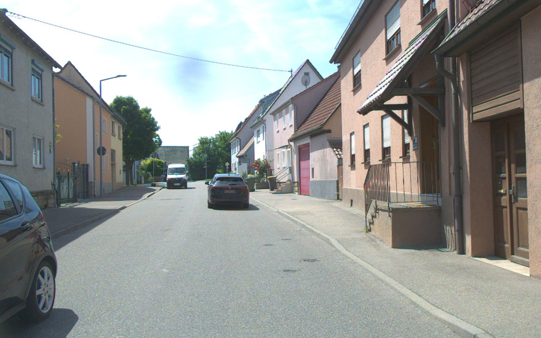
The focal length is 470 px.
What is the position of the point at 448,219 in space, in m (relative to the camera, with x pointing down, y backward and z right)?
(0.90, -8.75, 3.35)

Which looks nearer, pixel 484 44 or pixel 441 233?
pixel 484 44

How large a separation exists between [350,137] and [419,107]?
848 cm

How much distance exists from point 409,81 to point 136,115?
46069mm

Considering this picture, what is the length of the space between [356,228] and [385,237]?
1.72 metres

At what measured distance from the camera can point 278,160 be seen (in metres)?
36.0

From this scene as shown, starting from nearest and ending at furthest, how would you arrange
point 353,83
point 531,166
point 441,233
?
point 531,166, point 441,233, point 353,83

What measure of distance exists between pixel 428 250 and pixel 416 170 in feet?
8.39

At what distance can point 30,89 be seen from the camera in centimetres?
1919

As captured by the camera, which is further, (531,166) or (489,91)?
(489,91)

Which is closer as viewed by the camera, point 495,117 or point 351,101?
point 495,117

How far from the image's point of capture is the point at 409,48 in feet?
34.9

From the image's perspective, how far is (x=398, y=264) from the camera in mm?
7287

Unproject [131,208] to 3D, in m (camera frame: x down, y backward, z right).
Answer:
(1.73, -21.52, -6.37)

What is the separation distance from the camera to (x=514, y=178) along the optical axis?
7.31 metres

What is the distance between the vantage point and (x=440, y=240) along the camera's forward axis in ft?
29.4

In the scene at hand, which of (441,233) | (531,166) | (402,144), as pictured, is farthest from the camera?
(402,144)

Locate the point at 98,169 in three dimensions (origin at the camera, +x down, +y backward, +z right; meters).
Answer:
(0.00, -32.23, -11.75)

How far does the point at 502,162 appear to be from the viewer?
7.75 metres

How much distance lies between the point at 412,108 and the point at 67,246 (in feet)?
25.5

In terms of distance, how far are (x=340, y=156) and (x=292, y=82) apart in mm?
19490

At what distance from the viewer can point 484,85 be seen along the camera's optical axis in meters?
7.44

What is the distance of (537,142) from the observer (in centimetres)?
604
